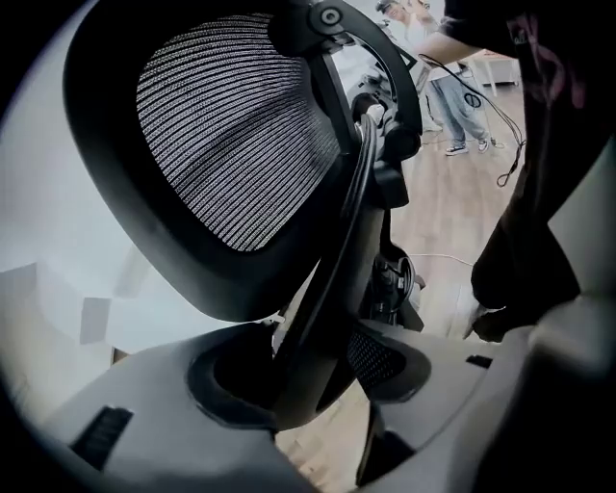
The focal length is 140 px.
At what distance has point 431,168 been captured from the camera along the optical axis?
114.0cm

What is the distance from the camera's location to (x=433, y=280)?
0.780 meters

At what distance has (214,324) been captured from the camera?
1.061 m

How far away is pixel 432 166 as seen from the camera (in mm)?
1145

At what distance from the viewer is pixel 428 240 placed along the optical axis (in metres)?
0.918

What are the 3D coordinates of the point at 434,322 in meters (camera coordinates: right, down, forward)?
(0.763, 0.451, 0.658)

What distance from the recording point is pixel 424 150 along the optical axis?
1.295 meters

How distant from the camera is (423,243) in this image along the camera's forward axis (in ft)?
3.073

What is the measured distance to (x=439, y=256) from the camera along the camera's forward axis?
32.12 inches

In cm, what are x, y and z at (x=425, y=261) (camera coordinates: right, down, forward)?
(83.7, 9.7, 87.0)

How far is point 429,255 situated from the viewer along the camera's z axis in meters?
0.867
